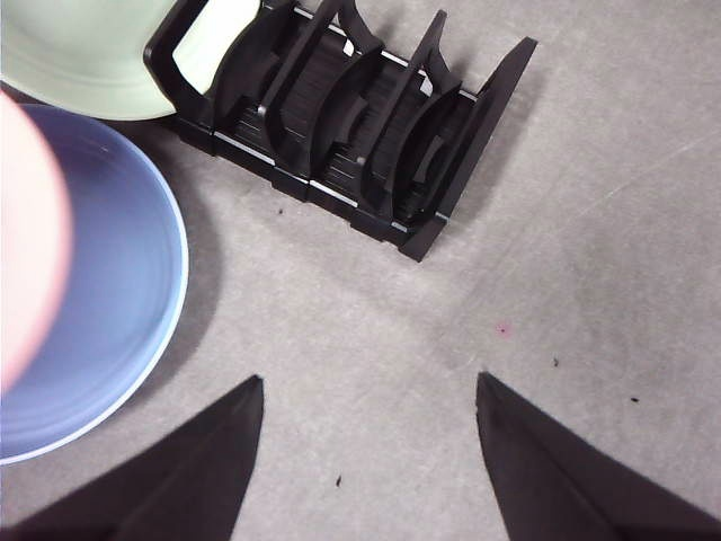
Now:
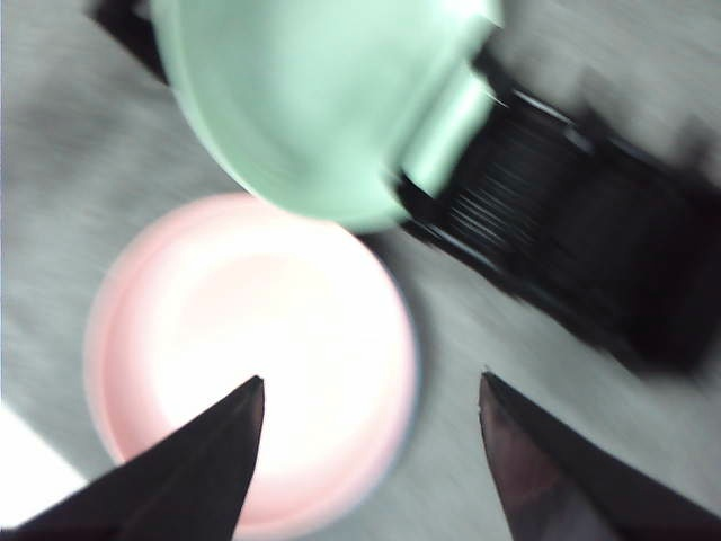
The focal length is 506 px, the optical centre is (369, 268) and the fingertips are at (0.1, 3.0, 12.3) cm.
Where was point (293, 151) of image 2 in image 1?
[45, 39]
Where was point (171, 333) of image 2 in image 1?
out of view
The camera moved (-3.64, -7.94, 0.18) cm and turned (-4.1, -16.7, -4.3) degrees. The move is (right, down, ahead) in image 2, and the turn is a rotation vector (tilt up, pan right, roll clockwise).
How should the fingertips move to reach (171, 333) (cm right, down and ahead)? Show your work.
Match in image 1: out of view, so can't triangulate
Estimated depth ≈ 34.7 cm
Right of the camera = (x − centre x) × depth / focal length = (171 − 369) × 34.7 / 506 = -13.6 cm
Down from the camera = (y − centre y) × depth / focal length = (333 − 268) × 34.7 / 506 = 4.5 cm
From the fingertips = (right, down, depth) − fingertips = (-13.6, 4.5, 34.7) − (0.1, 3.0, 12.3) = (-13.7, 1.5, 22.4) cm
Is that point where the fingertips would close? no
